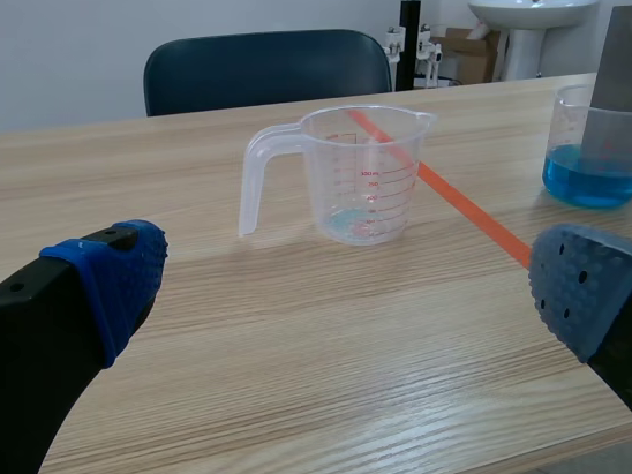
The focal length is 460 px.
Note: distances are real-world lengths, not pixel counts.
Determine the distance from pixel (189, 209) to pixel (201, 9).
1563 millimeters
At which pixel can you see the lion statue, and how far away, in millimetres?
I can't spot any lion statue.
